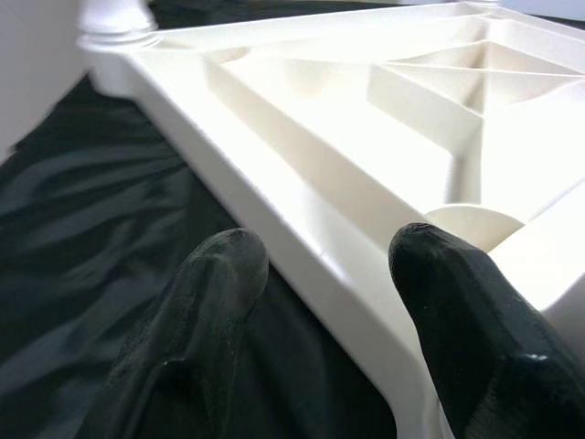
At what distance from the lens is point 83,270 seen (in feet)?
0.506

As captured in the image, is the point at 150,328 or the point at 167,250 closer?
the point at 150,328

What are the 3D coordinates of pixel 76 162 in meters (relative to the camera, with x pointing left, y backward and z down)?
(0.124, -0.211, -0.032)

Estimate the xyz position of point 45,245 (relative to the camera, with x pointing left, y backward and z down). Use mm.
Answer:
(110, -164, 12)

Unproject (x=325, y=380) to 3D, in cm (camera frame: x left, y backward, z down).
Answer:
(-1.0, -12.0, 5.2)

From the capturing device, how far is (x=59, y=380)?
12.2cm

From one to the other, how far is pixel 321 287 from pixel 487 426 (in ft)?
0.246

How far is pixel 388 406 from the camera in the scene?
11.6 centimetres

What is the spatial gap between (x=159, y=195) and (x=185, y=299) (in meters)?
0.136

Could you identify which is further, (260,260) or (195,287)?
(260,260)

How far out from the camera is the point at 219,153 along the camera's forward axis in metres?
0.183

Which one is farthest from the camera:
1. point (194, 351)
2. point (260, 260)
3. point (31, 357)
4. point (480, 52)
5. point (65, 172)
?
point (480, 52)

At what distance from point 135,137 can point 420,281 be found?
0.200 meters

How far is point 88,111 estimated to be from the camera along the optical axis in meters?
0.248

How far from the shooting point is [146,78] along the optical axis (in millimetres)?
228

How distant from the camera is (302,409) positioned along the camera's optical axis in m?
0.115

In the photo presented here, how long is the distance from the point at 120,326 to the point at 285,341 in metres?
0.061

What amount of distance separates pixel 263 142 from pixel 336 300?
0.350 ft

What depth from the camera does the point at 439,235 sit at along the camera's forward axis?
87 millimetres

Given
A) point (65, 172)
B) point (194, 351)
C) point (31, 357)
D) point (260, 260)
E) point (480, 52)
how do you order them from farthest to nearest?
point (480, 52) > point (65, 172) > point (31, 357) > point (260, 260) > point (194, 351)

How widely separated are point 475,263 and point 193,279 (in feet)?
0.174

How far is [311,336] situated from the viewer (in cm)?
13.0
